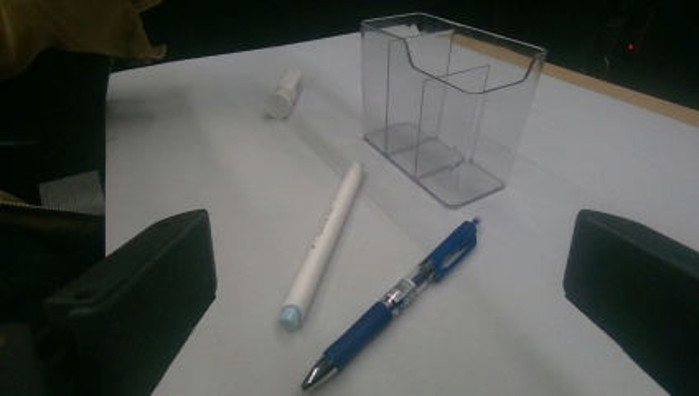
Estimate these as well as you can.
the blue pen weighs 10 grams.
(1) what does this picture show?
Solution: a gripper's two dark jaws are spread over a white surface with a few writing tools and a clear plastic organizer on it.
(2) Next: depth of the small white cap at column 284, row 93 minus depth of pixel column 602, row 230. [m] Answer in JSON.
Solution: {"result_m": 0.289}
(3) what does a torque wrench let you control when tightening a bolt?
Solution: how much torque is applied
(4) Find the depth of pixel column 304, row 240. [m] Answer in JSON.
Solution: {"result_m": 0.234}
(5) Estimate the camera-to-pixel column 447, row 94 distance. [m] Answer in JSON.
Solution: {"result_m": 0.216}
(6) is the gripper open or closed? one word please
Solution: open
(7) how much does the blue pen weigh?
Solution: the blue pen weighs 10 grams.
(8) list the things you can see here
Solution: there's a blue pen, a white pen or marker, a short white cap-like piece, a clear divided holder and two dark gripper jaws.
